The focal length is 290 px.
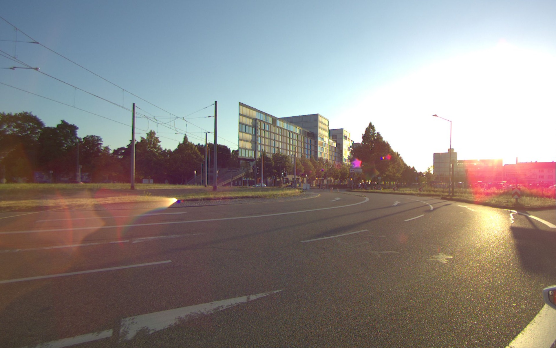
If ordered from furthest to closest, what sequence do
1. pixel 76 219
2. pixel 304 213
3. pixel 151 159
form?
pixel 151 159 → pixel 304 213 → pixel 76 219

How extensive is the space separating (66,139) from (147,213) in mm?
81410

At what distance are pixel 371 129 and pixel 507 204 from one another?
49808 mm

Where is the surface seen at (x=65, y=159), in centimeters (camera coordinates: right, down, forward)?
(-5473, -393, 7271)

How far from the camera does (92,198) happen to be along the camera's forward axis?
592 inches

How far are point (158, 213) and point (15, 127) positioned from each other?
96316 millimetres

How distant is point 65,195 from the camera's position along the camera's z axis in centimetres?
1712

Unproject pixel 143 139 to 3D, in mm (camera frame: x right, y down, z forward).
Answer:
(-33204, -8590, 69409)

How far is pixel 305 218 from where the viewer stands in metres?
9.97

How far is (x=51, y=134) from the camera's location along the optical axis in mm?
69822

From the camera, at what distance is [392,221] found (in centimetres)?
967

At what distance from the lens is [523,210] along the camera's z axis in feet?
49.2

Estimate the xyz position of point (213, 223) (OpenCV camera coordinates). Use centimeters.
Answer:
(-201, 137, 861)

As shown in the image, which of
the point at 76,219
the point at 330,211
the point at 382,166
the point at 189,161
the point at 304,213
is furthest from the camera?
the point at 189,161

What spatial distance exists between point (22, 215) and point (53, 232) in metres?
3.74

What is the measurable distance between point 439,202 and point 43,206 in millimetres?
21589

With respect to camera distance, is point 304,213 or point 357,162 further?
point 357,162

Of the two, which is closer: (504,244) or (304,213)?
(504,244)

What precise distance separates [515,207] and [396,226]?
42.6 feet

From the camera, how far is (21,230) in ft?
23.3

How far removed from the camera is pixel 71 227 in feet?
24.8

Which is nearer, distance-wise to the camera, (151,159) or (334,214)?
(334,214)

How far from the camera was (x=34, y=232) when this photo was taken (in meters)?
6.86
